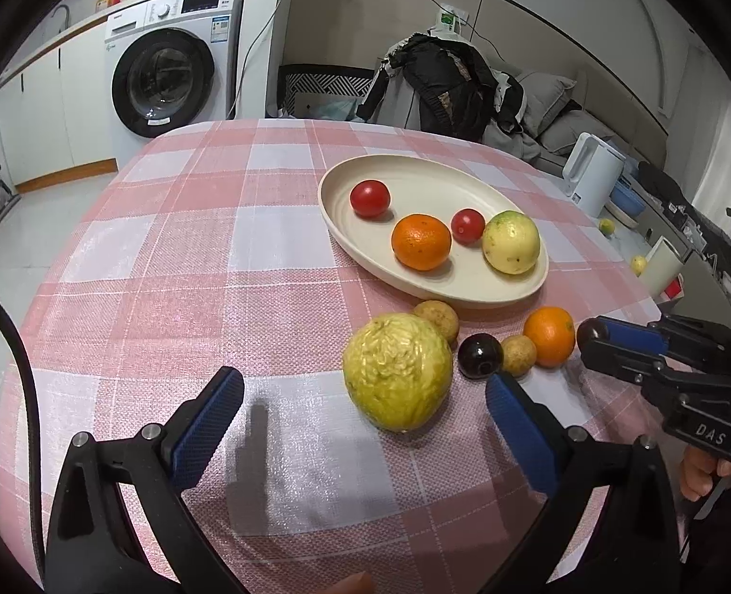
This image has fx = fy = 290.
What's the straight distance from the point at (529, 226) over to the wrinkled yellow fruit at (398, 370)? 158 mm
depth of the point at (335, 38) 1074 mm
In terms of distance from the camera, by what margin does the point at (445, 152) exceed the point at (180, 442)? 335 mm
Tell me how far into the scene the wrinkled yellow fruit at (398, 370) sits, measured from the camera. 103 mm
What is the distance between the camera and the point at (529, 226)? 187 mm
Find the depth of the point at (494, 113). 894 mm
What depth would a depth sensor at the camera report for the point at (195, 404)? 80 mm
